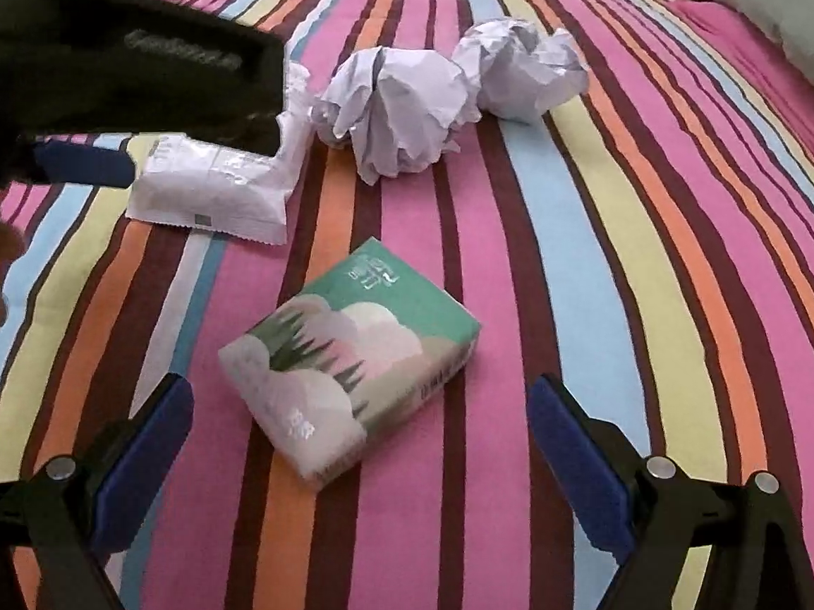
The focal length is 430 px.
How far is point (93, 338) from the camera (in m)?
0.159
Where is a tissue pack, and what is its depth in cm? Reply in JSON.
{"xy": [371, 338], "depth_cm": 12.7}
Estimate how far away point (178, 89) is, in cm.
8.2
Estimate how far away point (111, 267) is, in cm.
18.4
